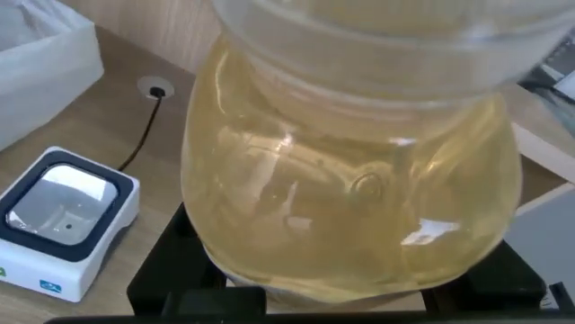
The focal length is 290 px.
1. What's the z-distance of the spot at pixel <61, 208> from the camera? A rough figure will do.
Roughly 26 cm.
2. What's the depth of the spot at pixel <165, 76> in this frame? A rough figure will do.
Close to 52 cm.
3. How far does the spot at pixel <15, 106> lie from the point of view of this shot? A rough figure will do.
31 cm, roughly.
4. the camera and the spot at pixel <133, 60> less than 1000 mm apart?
Yes
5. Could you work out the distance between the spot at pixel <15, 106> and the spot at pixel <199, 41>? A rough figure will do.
Best guess: 28 cm.
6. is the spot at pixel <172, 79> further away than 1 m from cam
No
